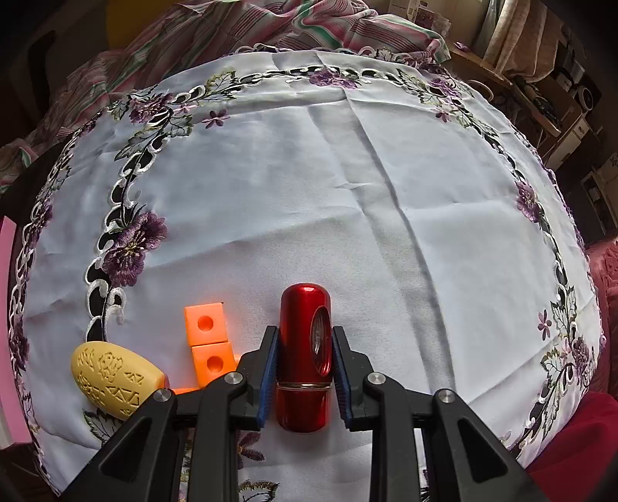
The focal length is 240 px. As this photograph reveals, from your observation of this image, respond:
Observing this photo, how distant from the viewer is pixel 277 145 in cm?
17.7

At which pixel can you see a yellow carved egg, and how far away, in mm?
(116, 380), 85 mm

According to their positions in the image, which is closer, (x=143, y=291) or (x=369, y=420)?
(x=369, y=420)

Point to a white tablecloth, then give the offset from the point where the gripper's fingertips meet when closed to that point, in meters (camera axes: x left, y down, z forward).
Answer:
[348, 193], offset (-0.031, -0.091, 0.033)

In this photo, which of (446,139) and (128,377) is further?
(446,139)

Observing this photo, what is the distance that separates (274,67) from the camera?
0.233 meters

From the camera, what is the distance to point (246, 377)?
0.078 m

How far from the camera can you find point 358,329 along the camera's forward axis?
5.06 inches

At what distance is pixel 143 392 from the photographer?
0.288ft

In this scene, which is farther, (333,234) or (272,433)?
(333,234)

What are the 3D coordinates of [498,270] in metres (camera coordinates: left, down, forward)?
(-0.159, 0.000, 0.146)

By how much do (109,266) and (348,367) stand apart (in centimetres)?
17.5

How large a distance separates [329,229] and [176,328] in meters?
0.114

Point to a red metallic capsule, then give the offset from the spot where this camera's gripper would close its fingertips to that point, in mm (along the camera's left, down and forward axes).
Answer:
[305,355], offset (0, 2, -28)

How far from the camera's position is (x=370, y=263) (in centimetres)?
14.4

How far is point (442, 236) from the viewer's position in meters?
0.153

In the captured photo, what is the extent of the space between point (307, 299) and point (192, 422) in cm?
7.3

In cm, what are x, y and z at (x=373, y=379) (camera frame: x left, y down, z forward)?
(-2.5, 3.9, 7.6)

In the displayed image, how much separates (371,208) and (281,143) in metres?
0.092

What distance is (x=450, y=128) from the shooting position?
8.22 inches
